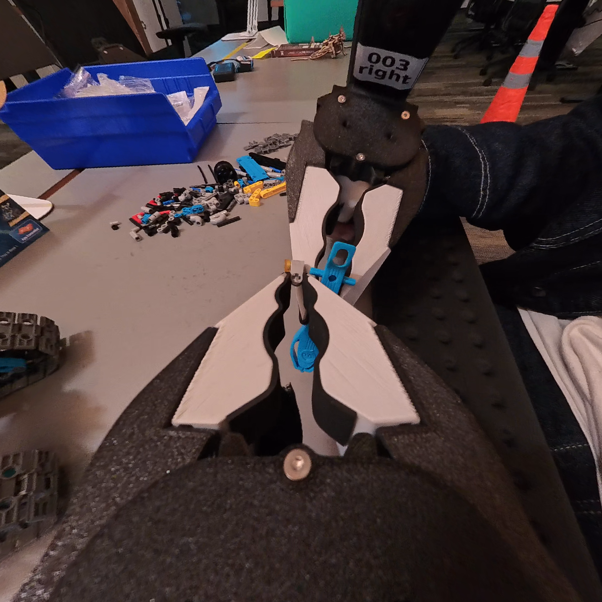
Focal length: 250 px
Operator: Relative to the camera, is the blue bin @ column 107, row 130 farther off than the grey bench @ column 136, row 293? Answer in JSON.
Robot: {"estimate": true}
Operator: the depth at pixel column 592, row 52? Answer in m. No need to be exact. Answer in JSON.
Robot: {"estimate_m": 2.89}
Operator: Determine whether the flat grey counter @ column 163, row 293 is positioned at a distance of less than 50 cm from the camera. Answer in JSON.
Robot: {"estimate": true}
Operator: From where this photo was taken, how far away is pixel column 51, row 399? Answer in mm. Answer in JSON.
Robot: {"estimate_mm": 206}
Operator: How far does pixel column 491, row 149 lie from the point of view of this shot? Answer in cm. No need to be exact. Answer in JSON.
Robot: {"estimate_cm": 23}
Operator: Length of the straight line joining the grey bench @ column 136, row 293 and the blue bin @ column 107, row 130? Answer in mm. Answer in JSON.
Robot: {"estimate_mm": 320}
